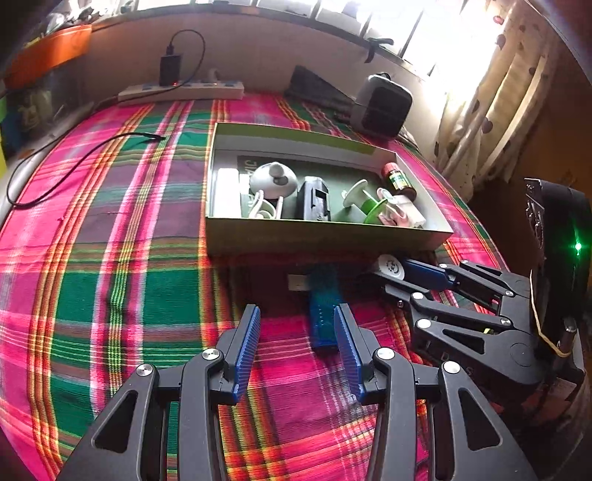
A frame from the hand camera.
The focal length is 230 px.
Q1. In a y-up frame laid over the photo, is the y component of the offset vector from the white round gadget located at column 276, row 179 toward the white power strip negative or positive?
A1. Positive.

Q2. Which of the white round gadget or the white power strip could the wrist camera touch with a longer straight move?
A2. The white power strip.

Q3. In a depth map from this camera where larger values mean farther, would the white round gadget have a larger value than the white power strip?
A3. No.

